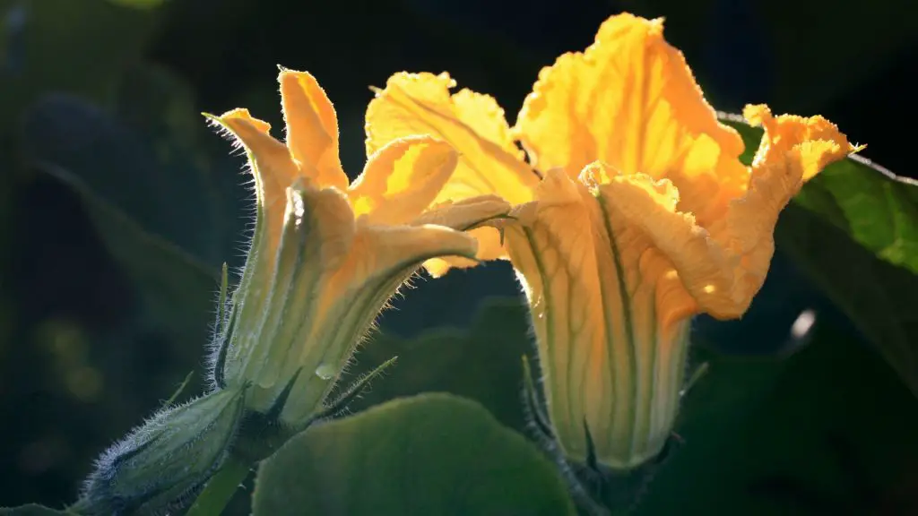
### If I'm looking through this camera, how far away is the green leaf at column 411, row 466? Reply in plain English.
About 17.0 inches from the camera.

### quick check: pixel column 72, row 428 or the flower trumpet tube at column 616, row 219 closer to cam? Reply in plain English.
The flower trumpet tube at column 616, row 219 is nearer the lens.

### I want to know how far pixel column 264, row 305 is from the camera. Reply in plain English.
Its depth is about 15.1 inches.

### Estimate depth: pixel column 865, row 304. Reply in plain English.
The depth is 17.4 inches.

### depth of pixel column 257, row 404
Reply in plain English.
Estimated at 14.7 inches.

